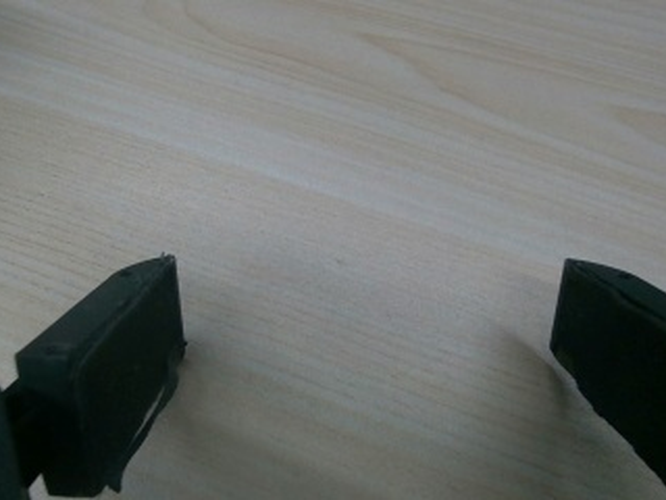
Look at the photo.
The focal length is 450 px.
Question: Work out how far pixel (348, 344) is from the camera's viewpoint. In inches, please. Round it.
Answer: 4 inches

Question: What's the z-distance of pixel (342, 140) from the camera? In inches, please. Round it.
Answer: 5 inches

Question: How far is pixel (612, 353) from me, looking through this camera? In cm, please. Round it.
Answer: 7 centimetres

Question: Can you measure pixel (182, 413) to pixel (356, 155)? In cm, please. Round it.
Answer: 8 centimetres

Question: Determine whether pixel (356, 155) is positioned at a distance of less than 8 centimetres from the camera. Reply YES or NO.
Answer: NO

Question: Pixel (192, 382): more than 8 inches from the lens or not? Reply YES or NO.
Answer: NO

